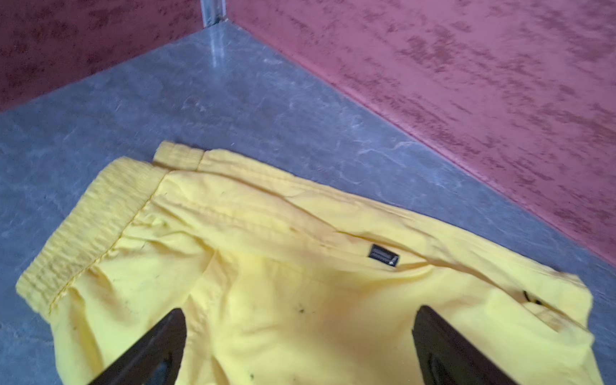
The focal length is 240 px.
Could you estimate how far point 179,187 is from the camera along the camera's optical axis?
0.242 m

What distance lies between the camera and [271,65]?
1.453 ft

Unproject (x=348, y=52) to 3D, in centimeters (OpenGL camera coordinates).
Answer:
(7.1, 23.0, -42.1)

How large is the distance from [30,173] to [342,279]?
1.198ft

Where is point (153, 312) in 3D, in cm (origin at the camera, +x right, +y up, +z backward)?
(-12.6, -9.1, -19.3)

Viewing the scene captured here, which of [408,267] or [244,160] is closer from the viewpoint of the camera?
[408,267]

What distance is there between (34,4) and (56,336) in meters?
0.400

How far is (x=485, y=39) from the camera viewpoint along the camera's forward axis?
309 millimetres

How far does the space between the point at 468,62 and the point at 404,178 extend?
16.6 centimetres

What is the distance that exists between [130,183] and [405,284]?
29.5 centimetres

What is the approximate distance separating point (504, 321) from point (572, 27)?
11.71 inches

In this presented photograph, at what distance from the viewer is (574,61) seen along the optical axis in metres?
0.279

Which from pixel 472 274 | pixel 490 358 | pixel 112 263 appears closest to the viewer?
pixel 112 263

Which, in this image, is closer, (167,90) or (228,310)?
(228,310)

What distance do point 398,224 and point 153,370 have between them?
0.280 metres

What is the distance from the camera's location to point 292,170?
33.5 cm

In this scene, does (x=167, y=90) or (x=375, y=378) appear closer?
(x=375, y=378)

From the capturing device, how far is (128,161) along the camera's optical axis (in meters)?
0.233

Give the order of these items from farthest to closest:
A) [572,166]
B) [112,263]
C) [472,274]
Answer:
[572,166] > [472,274] > [112,263]

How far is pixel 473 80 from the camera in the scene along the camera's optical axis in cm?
34.3

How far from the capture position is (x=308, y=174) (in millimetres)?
337

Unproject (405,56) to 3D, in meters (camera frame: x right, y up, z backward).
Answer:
(0.148, 0.196, -0.372)

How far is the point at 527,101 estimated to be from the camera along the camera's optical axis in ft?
1.064
